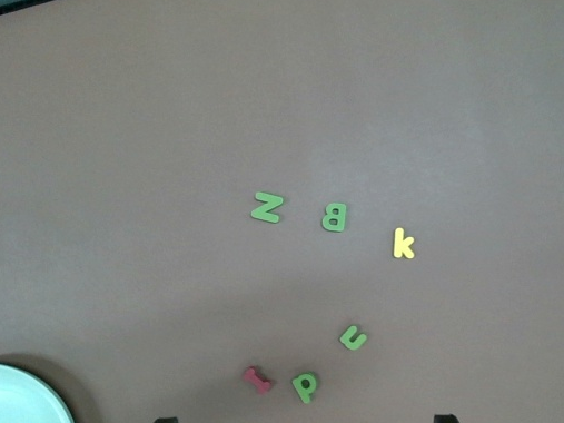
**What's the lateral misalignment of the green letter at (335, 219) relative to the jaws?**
1.3 cm to the right

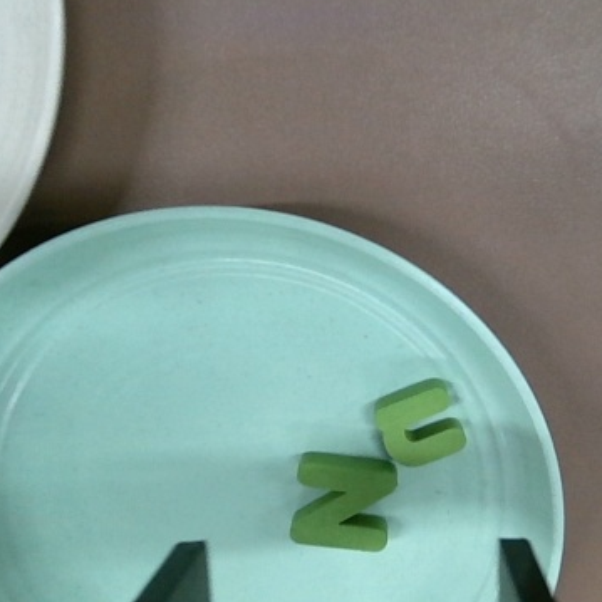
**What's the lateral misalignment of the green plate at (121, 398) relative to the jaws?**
7.5 cm to the left

